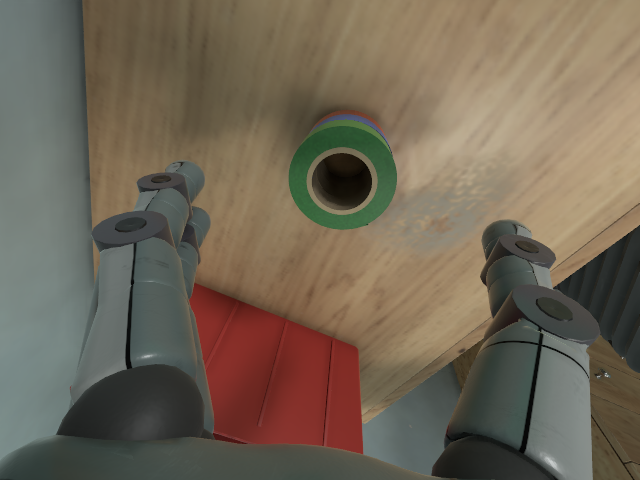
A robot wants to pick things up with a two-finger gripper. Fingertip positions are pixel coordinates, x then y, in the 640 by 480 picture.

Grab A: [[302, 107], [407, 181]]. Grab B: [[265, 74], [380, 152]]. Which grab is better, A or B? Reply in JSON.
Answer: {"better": "A", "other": "finger_hits_object"}

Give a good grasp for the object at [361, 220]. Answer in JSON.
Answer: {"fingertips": [[282, 159], [406, 173]]}

